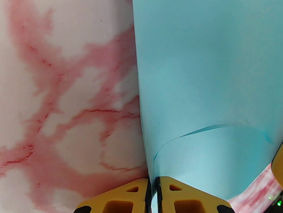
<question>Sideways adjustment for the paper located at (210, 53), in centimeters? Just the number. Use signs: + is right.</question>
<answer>3.3</answer>
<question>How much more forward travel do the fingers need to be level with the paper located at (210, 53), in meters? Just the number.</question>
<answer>0.023</answer>
